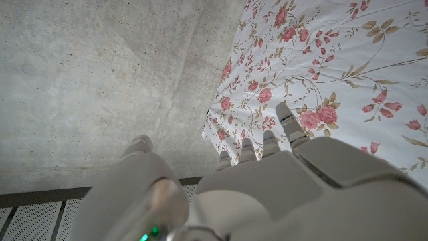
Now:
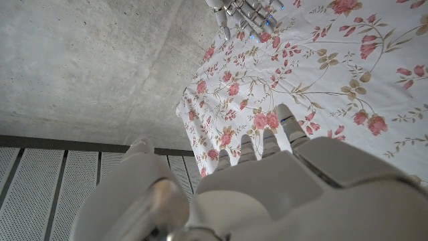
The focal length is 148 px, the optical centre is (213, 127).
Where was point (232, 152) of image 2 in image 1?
hidden
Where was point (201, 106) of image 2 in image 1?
[230, 122]
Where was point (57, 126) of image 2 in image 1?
[92, 173]
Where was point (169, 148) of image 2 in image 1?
[197, 177]
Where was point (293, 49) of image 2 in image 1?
[328, 35]
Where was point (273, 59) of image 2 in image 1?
[305, 52]
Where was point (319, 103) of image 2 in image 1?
[389, 78]
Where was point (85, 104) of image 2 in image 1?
[116, 145]
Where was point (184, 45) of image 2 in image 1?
[201, 69]
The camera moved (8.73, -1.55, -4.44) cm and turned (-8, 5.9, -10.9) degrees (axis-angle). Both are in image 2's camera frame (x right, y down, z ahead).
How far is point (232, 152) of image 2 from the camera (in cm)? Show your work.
Match in image 1: hidden, so can't triangulate
Estimated depth: about 57.3 cm
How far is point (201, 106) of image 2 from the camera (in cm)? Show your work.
Match in image 1: (230, 122)
Lens distortion: small
Without the rotation = (230, 122) rotated by (8, -5.9, 10.9) degrees = (217, 103)
Shift in x = 217 - 201 = 16 px
Pixels from centre = 217 - 213 = 4 px
Depth = (focal length * move right - pixels from centre * move ahead) / shift = (148 * 8.73 - 4 * (-4.44)) / 16 = (1292.04 - (-17.76)) / 16 = 1309.8 / 16 = 81.9 cm
